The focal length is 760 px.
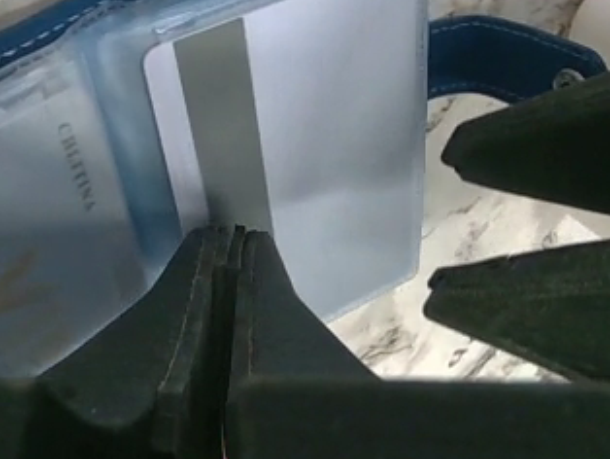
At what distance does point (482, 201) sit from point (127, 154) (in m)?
0.148

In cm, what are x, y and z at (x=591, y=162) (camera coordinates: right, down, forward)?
(6.1, -1.4, 16.4)

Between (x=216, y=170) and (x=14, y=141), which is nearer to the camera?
(x=14, y=141)

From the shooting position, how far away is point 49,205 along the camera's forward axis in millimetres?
122

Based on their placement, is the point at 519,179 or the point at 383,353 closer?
the point at 519,179

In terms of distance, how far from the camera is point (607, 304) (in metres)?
0.129

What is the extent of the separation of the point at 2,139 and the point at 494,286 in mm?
85

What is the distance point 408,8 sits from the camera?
153mm

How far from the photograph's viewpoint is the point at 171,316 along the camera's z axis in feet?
0.321

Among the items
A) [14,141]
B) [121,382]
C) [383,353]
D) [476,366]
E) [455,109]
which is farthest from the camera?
[476,366]

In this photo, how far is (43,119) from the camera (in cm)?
11.4

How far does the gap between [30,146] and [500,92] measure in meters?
0.122

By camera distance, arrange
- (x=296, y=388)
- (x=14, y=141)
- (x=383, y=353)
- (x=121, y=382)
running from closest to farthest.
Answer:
(x=296, y=388)
(x=121, y=382)
(x=14, y=141)
(x=383, y=353)

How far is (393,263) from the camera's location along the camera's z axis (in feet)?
0.640

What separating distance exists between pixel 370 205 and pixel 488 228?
96mm

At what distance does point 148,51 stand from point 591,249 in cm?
8.1

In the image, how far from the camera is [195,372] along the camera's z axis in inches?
3.21

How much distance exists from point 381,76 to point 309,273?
4.8 centimetres

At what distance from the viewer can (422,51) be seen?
0.539 ft

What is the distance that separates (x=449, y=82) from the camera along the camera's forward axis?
0.192 meters

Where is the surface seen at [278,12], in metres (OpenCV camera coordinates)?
(-0.005, -0.038, 0.132)

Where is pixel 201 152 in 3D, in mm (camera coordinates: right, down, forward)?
(-19, -14, 138)

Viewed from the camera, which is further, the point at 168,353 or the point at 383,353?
the point at 383,353
